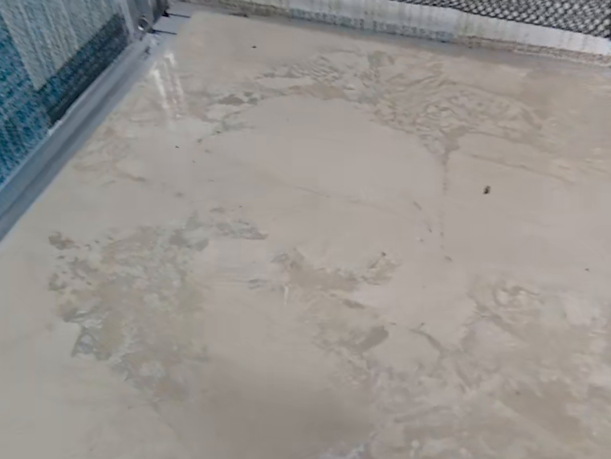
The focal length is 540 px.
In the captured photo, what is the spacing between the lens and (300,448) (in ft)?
0.821

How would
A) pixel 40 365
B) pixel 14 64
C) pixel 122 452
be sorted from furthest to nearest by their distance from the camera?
1. pixel 14 64
2. pixel 40 365
3. pixel 122 452

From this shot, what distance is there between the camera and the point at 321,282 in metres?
0.312

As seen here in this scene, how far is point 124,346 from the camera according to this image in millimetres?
291

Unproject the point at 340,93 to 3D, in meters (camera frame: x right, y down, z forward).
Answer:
(0.027, -0.098, 0.428)

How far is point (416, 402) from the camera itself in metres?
0.263

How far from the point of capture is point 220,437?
25.5 cm

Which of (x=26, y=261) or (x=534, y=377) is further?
(x=26, y=261)

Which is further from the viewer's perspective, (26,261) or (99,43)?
(99,43)

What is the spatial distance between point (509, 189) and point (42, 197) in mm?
310

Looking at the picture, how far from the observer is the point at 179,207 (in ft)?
1.171

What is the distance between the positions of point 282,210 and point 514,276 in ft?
0.483

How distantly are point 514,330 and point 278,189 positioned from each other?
170 mm

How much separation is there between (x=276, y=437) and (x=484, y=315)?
0.129 meters

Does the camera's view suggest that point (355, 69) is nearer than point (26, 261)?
No

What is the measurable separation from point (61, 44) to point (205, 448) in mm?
375

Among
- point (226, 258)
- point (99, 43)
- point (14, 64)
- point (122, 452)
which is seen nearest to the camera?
point (122, 452)

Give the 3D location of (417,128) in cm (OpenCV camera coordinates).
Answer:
(8.2, -6.8, 39.8)

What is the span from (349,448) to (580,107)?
0.302 m

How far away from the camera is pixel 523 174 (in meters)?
0.363

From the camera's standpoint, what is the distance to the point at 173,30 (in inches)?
20.70

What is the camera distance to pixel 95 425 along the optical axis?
26.3 centimetres

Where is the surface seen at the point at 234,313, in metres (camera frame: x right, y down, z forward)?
(-0.040, 0.044, 0.302)
